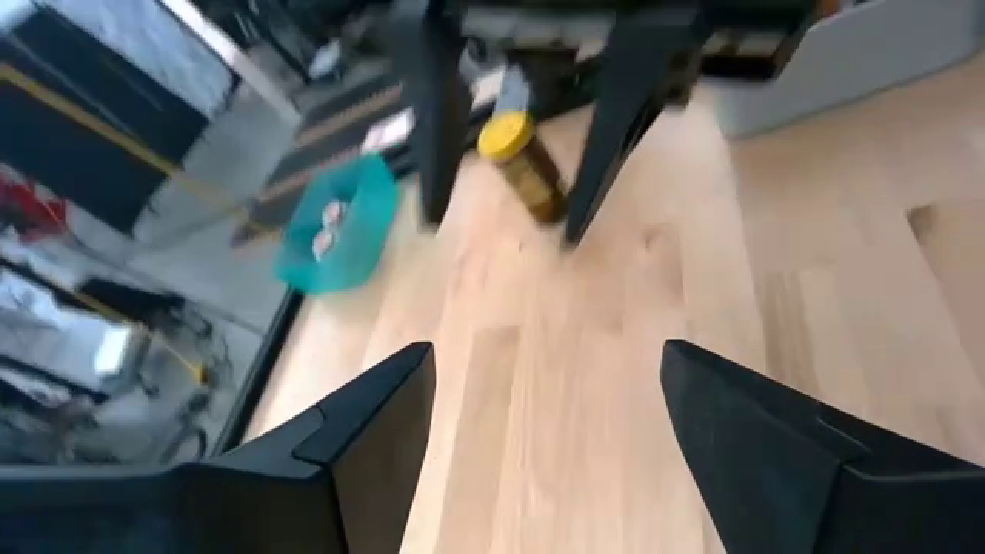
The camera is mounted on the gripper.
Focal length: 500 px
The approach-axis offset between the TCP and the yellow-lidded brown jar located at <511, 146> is 33.5cm.
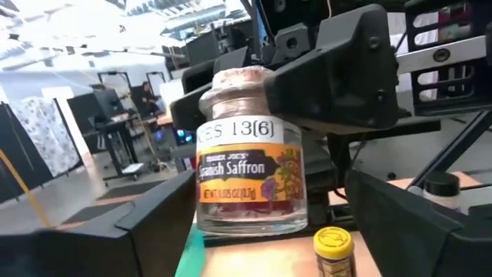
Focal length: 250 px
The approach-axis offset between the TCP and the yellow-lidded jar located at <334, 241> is 15.8cm.
